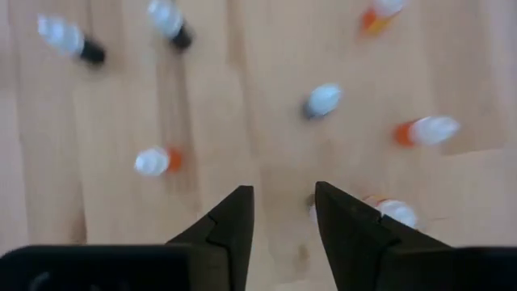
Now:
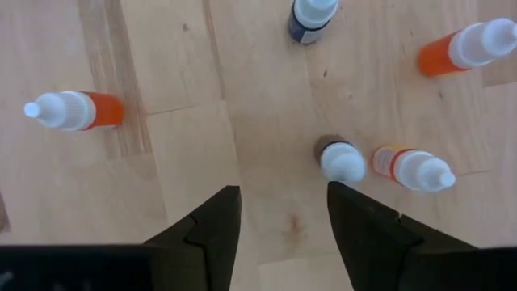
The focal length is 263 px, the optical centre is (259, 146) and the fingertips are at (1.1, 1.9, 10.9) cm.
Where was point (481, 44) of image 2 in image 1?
[431, 131]
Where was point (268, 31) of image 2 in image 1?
[289, 110]
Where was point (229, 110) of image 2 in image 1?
[258, 163]
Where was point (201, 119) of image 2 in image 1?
[238, 169]
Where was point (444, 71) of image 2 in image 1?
[412, 144]
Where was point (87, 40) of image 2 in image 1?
[161, 110]
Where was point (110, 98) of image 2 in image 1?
[175, 151]
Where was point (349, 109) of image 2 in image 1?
[346, 167]
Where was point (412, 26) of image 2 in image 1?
[389, 112]
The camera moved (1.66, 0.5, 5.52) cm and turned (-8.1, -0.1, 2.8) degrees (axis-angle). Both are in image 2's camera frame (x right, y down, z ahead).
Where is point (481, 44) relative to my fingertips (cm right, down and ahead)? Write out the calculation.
In image 1: (431, 131)
Lens distortion: small
Without the rotation = (431, 131) rotated by (8.1, 0.1, -2.8) degrees = (433, 84)
Shift in x = 433 - 481 = -48 px
Pixels from centre = 433 - 259 = 174 px
Depth = (focal length * move right - pixels from centre * move ahead) / shift = (263 * 1.66 - 174 * 5.52) / (-48) = (436.58 - 960.48) / (-48) = -523.9 / (-48) = 10.9 cm
Right of the camera = (x - centre x) * depth / focal length = (481 - 259) * 10.9 / 263 = 9.2 cm
Down from the camera = (y - centre y) * depth / focal length = (44 - 146) * 10.9 / 263 = -4.2 cm
From the fingertips = (right, down, depth) - fingertips = (9.2, -4.2, 10.9) - (1.1, 1.9, 10.9) = (8.1, -6.1, 0.0) cm
Would closing now pinch that exact spot? no
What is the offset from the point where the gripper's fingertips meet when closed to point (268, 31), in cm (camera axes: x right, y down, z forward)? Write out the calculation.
In image 1: (289, 110)
Lens distortion: small
Without the rotation = (289, 110) rotated by (8.1, 0.1, -2.8) degrees = (288, 70)
Shift in y = 70 - 31 = 39 px
Pixels from centre = 70 - 146 = -76 px
Depth = (focal length * move down - pixels from centre * move ahead) / shift = (263 * 0.5 - (-76) * 5.52) / 39 = (131.5 - (-419.52)) / 39 = 551.02 / 39 = 14.1 cm
Right of the camera = (x - centre x) * depth / focal length = (268 - 259) * 14.1 / 263 = 0.5 cm
Down from the camera = (y - centre y) * depth / focal length = (31 - 146) * 14.1 / 263 = -6.2 cm
From the fingertips = (right, down, depth) - fingertips = (0.5, -6.2, 14.1) - (1.1, 1.9, 10.9) = (-0.6, -8.1, 3.2) cm
Would closing now pinch that exact spot? no
